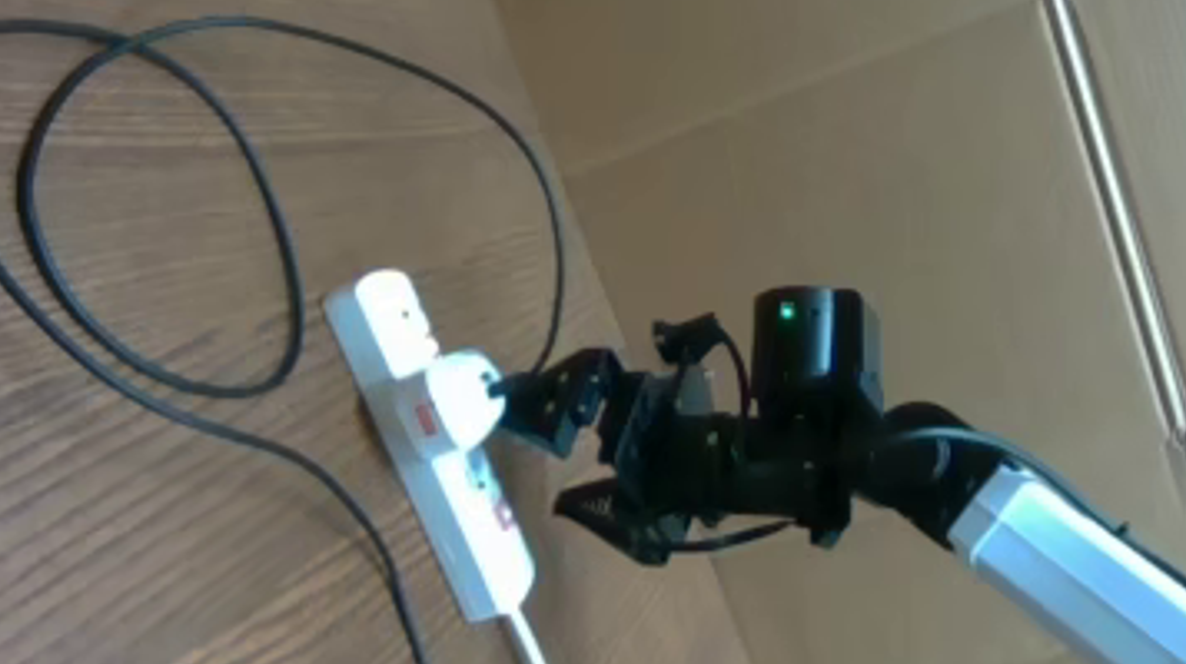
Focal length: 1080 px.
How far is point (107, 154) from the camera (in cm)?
47.0
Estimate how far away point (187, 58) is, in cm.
53.8
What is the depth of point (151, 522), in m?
0.432
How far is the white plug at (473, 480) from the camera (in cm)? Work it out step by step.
True size ≈ 20.4 cm
Opposite edges: (378, 273), (527, 596)
Apparent size = sqrt((527 - 378)^2 + (596 - 273)^2) = 356 px
Distance = focal length * true size / apparent size = 1080 * 20.4 / 356 = 61.9 cm
